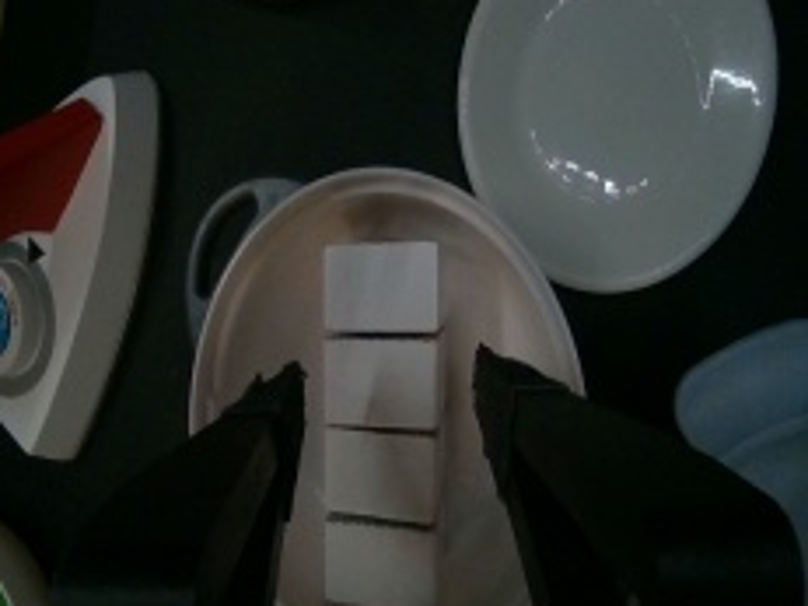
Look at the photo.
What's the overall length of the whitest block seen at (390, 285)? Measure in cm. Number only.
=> 3.4
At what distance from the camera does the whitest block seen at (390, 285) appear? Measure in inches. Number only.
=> 6.6
